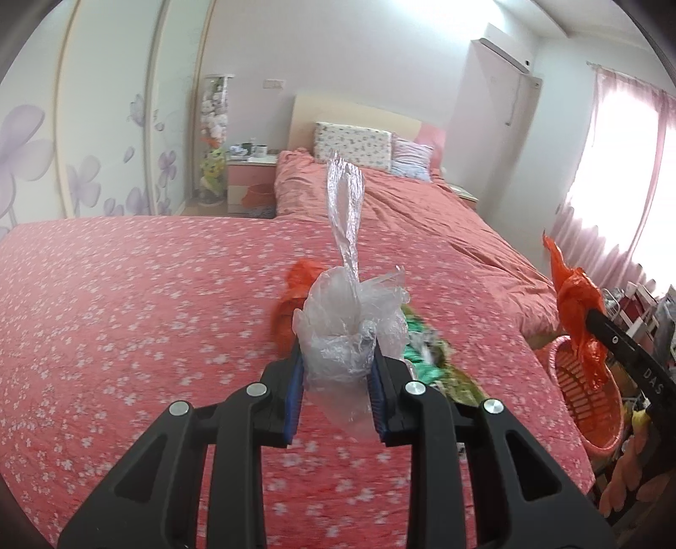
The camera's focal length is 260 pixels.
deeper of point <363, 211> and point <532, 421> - Point <363, 211>.
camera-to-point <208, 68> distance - 1.49 m.
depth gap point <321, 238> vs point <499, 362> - 0.16 m.
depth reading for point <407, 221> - 1.33 m.
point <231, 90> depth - 1.68 m.
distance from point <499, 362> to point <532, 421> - 0.10 m.
